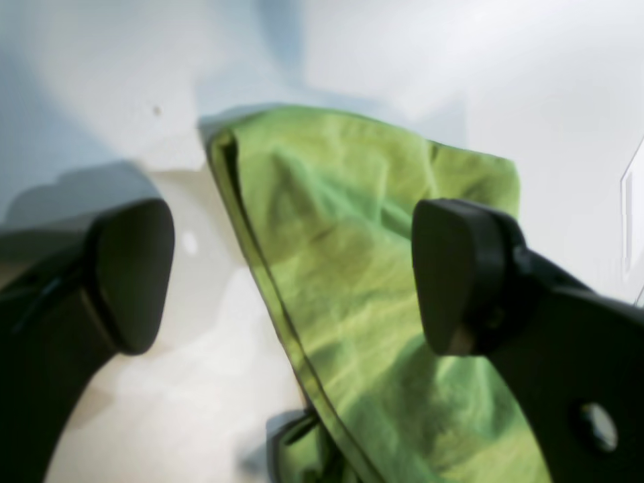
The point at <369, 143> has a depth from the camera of 14.7 cm.
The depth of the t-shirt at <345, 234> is 14.5 cm.
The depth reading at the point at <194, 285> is 12.4 cm.
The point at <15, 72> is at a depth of 8.4 cm.
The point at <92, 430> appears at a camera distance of 11.4 cm.
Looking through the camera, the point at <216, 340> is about 13.4 cm away.
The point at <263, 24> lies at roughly 11.9 cm from the camera.
